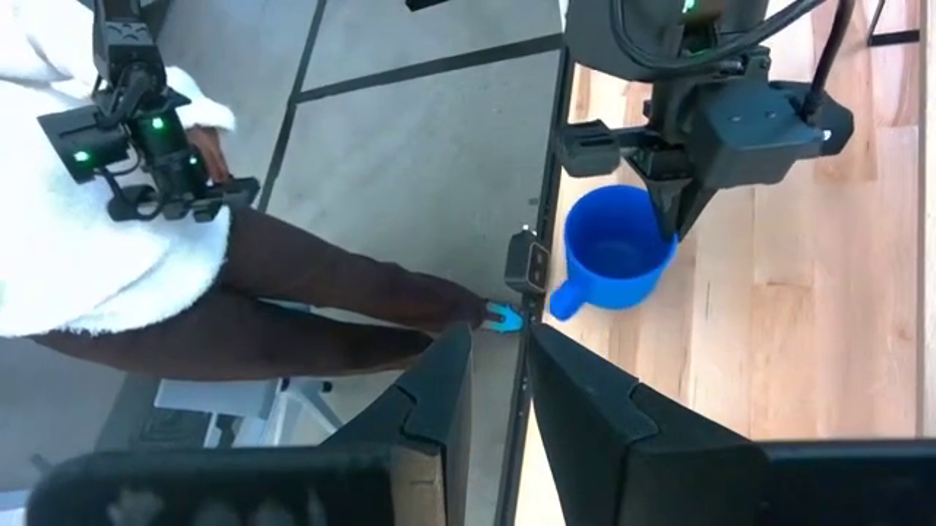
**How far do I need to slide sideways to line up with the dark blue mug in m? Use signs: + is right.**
+0.122

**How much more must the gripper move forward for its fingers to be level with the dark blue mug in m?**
0.302

